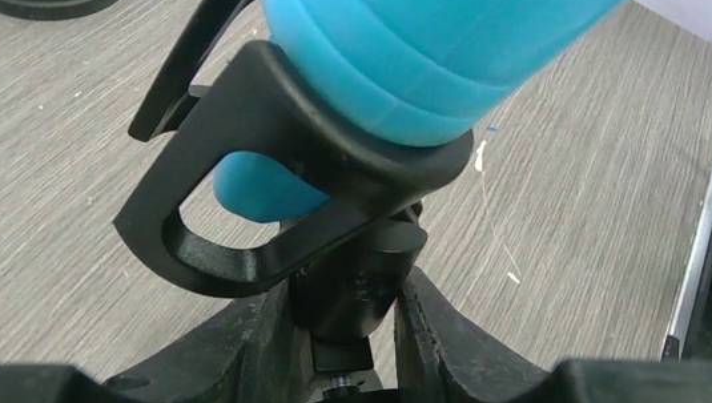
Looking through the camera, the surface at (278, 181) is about 10.1 centimeters away.
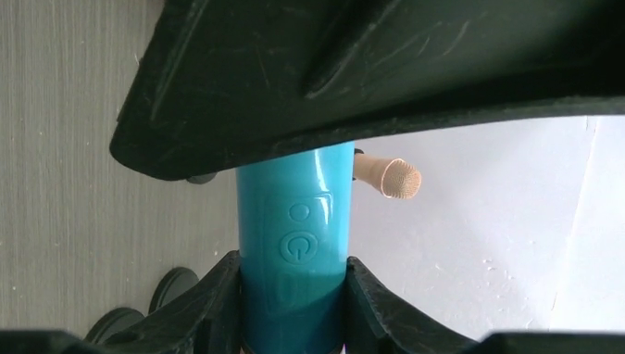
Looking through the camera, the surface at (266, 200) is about 10.9 centimeters away.
